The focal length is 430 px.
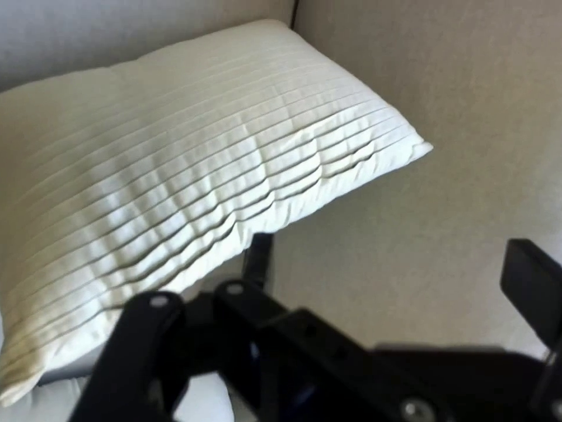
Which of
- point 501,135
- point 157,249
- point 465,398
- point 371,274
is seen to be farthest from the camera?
point 371,274

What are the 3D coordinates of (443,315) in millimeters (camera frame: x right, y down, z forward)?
(202, 129, 525)

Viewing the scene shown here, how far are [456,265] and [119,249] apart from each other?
0.375 m

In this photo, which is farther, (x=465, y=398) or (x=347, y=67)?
(x=347, y=67)

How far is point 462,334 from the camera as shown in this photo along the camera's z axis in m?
0.521

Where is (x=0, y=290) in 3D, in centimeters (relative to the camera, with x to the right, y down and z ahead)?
(-20.3, 5.8, 32.3)

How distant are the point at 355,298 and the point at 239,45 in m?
0.349

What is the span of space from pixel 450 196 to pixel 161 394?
454 mm

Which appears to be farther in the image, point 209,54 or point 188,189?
point 209,54

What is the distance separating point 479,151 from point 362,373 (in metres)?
0.443

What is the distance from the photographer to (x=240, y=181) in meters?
0.364

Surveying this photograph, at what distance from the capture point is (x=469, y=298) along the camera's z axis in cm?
50.6

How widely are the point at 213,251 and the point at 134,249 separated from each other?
0.062 m

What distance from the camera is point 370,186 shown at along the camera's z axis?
0.533 meters

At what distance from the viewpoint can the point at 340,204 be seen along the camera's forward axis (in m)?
0.564

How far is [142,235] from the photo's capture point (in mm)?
329

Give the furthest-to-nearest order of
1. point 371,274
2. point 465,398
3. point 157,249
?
1. point 371,274
2. point 157,249
3. point 465,398

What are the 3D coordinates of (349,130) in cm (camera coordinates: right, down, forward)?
(6.8, -7.9, 42.2)

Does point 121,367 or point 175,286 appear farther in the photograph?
point 175,286

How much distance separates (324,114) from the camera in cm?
41.5

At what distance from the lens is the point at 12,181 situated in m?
0.343

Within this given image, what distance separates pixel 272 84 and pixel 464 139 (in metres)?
0.219

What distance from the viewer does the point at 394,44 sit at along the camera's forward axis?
1.605 feet
